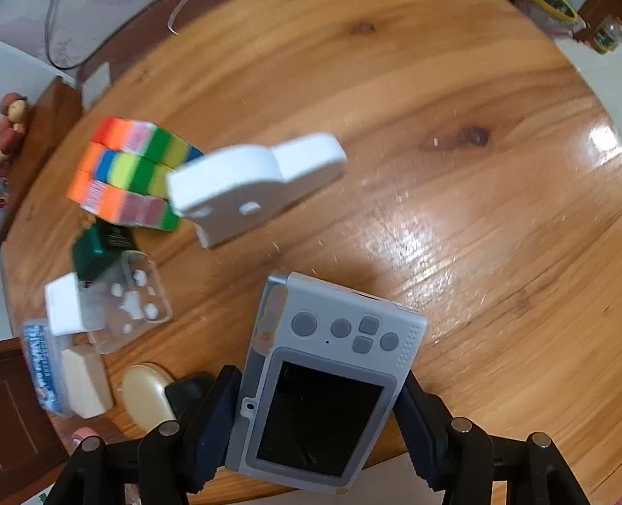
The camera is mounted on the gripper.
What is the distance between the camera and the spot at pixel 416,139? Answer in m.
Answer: 0.165 metres.
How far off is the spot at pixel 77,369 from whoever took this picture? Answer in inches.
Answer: 6.6 inches.
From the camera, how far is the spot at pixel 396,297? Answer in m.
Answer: 0.161 metres.
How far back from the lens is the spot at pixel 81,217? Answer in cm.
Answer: 20.8 centimetres.
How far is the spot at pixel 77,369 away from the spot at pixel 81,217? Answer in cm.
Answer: 13.7 centimetres.
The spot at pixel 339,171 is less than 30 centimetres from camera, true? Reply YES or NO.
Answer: YES.
